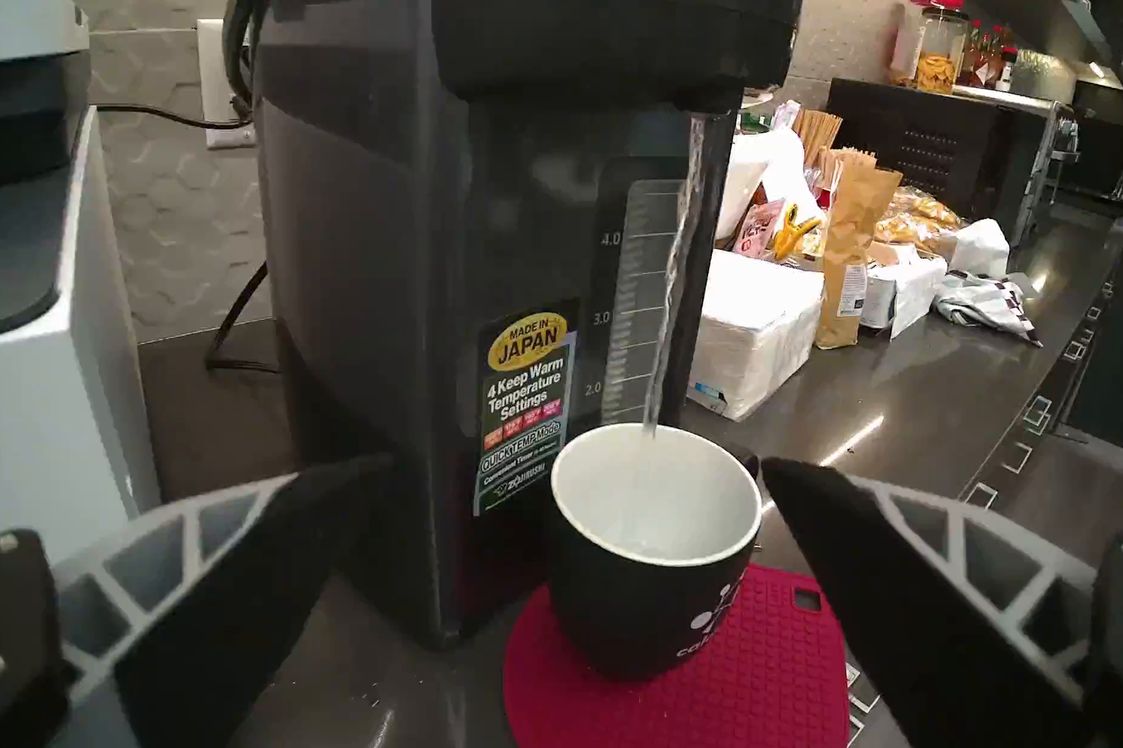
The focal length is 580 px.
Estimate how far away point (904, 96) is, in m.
1.08
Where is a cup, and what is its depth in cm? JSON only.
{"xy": [644, 587], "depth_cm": 22.7}
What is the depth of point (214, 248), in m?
0.56
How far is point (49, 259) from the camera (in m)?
0.15
